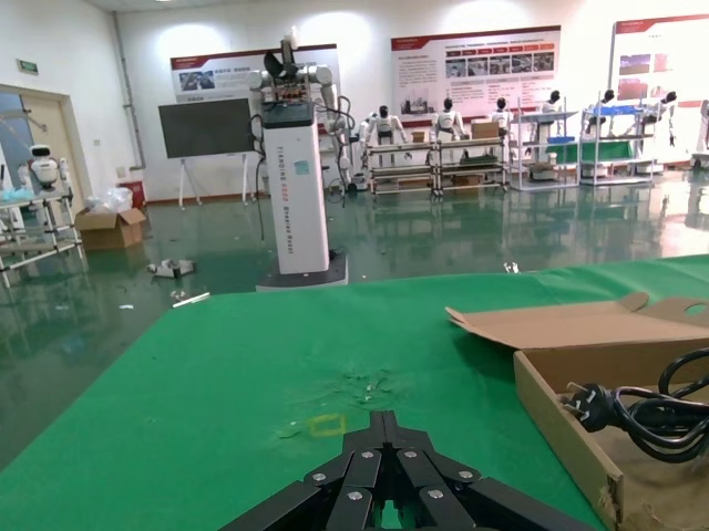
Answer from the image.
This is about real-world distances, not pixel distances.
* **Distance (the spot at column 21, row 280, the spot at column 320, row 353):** 4.39 m
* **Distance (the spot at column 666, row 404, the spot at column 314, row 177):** 2.36 m
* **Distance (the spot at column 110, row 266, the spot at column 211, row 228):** 1.37 m
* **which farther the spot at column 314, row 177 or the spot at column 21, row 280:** the spot at column 21, row 280
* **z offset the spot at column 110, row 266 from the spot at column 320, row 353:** 3.49 m
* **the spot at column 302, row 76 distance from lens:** 2.55 m
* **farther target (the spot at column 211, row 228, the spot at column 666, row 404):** the spot at column 211, row 228
